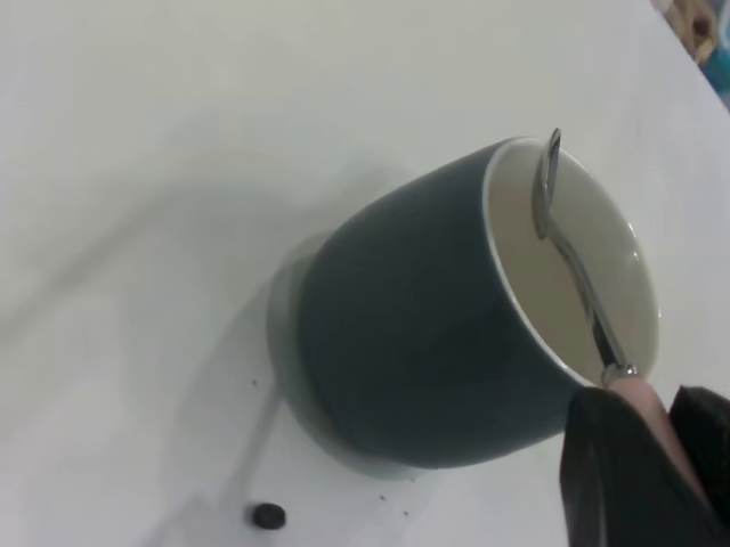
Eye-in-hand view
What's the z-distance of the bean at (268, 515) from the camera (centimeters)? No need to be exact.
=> Roughly 21 centimetres from the viewpoint.
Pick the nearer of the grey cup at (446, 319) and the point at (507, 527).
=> That would be the grey cup at (446, 319).
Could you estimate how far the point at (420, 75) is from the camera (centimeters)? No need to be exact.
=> Around 36 centimetres.
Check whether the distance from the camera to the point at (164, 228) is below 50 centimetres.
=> Yes
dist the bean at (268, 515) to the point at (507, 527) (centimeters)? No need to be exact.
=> Just about 11 centimetres.
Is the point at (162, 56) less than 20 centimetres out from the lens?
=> No
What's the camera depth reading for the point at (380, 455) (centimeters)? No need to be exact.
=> About 24 centimetres.
